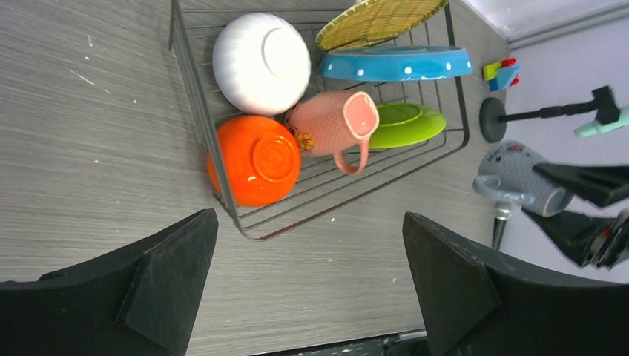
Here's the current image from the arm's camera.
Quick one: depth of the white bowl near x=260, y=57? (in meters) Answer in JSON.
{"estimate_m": 0.330}
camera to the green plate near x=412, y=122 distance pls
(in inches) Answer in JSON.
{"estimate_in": 16.5}
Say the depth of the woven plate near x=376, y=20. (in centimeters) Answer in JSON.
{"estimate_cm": 41.0}
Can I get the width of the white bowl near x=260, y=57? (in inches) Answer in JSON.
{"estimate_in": 4.1}
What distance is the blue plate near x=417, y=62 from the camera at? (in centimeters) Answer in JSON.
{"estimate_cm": 33.6}
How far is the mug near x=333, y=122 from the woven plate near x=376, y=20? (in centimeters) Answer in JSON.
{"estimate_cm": 16.4}
